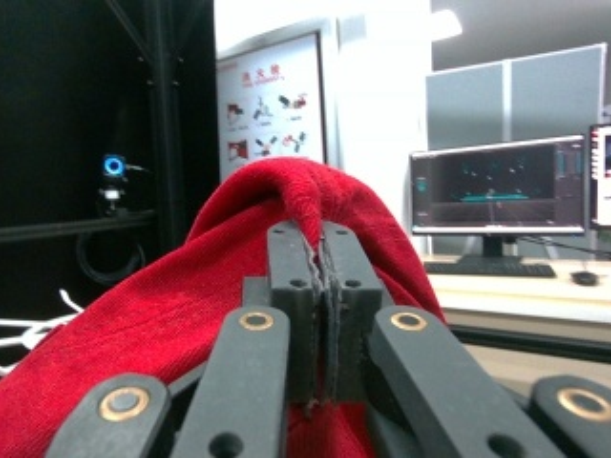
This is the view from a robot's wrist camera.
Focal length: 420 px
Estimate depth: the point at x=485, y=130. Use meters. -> around 2.10m
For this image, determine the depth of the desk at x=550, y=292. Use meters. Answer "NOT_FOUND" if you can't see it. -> around 1.29m
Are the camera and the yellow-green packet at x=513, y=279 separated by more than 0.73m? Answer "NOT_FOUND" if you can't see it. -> NOT_FOUND
